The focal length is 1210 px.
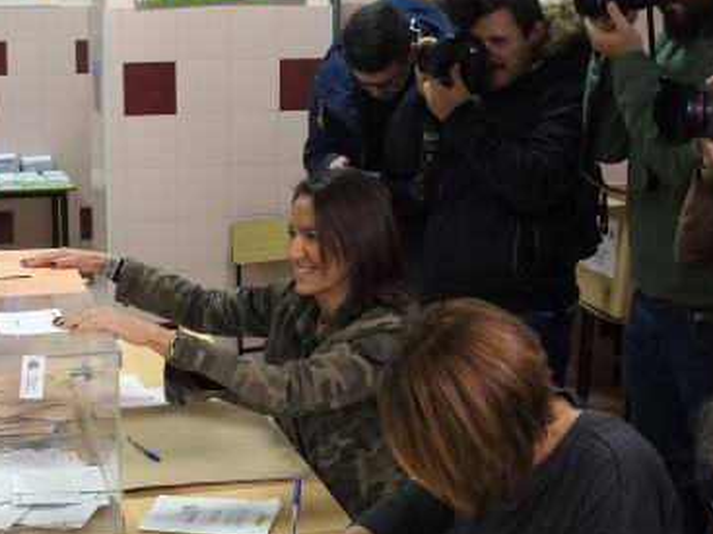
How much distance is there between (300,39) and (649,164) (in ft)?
7.38

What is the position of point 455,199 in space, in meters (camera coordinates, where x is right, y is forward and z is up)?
(0.25, 3.12, 0.17)

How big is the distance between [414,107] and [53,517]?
1.77 metres

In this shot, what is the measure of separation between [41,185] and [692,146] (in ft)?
14.8

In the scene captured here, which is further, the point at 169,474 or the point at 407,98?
the point at 407,98

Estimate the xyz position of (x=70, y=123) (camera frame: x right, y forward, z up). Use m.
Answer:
(-1.67, 6.97, 0.84)

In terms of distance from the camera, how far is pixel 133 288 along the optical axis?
289cm

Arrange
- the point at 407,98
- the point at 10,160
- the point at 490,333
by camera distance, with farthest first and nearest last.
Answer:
the point at 10,160 → the point at 407,98 → the point at 490,333

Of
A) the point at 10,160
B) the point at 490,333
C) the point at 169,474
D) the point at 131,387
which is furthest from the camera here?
the point at 10,160

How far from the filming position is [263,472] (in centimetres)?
227

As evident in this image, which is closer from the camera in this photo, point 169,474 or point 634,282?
point 169,474

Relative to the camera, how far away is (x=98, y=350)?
6.80ft

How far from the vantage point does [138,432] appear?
2.49m

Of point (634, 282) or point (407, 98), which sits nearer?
point (634, 282)

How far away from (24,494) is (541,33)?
1.77m

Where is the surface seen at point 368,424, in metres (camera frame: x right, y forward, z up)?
(0.02, 2.31, -0.30)

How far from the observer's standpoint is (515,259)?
304 centimetres

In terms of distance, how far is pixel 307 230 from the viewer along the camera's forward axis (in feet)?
7.73

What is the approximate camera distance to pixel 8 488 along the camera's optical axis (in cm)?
206

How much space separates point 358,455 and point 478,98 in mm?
1147

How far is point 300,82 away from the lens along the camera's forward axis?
4.72 meters

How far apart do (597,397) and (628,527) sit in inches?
139

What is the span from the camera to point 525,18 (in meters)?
3.07
